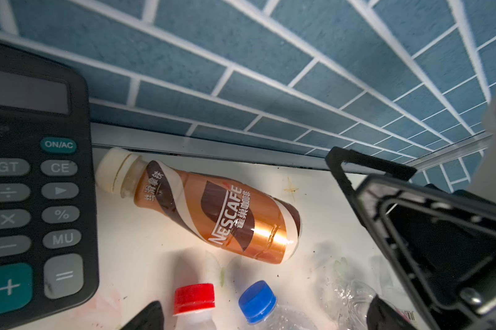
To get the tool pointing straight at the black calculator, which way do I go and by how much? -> left: 13.7 centimeters, up: 3.0 centimeters
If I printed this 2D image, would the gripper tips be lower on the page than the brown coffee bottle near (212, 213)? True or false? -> true
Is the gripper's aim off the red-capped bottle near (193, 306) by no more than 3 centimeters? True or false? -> false
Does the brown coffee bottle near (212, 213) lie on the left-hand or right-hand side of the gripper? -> left
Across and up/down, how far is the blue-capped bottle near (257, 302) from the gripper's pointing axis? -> left: 0.4 centimeters, down: 7.0 centimeters
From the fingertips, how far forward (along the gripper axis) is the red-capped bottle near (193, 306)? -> 3.9 centimeters
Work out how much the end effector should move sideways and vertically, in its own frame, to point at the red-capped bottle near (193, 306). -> left: 5.0 centimeters, down: 5.2 centimeters
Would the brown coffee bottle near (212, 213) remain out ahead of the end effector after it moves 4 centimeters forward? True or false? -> true
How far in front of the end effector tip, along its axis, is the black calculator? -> 5.3 centimeters
